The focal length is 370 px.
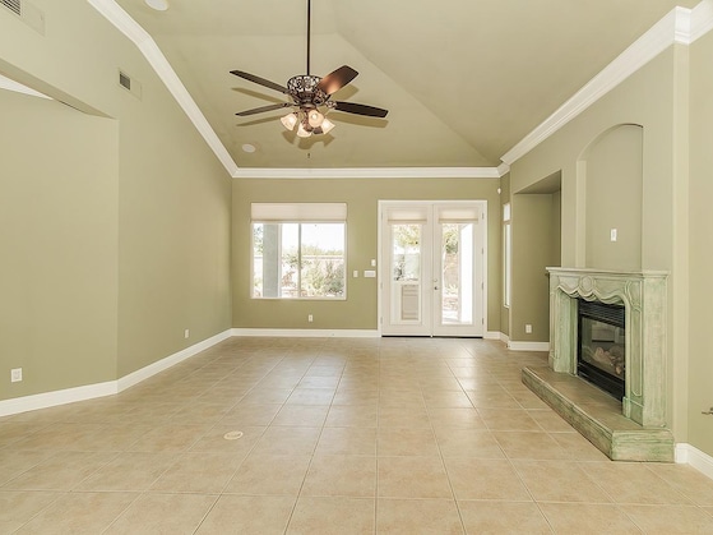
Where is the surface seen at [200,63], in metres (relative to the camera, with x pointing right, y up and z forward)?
(-1.94, 2.56, 4.80)

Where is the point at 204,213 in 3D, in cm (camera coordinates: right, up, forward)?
(-236, 84, 599)

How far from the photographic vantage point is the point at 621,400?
3.03 m

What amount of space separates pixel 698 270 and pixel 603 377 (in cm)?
136

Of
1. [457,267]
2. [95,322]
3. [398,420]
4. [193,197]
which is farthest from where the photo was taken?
[457,267]

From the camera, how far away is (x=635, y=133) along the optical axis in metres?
3.05

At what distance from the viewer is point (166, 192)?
490cm

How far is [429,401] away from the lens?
12.2ft

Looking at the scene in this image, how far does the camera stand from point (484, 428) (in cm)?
308

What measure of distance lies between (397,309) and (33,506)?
5394mm

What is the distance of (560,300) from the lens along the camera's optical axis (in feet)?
12.4

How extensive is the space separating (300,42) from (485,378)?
4.54 metres

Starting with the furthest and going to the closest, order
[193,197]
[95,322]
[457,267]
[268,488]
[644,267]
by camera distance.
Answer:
1. [457,267]
2. [193,197]
3. [95,322]
4. [644,267]
5. [268,488]

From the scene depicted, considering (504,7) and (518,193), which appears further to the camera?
(518,193)

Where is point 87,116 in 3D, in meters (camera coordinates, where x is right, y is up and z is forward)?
(-2.69, 1.51, 3.89)

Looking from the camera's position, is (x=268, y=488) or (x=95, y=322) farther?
(x=95, y=322)

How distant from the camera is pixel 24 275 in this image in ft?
12.0

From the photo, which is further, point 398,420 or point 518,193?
point 518,193

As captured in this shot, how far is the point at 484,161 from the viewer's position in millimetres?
6394

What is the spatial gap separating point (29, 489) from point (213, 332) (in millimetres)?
4004

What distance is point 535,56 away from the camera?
3401mm

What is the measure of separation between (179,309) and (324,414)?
2.92m

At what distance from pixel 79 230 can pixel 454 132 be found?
496 cm
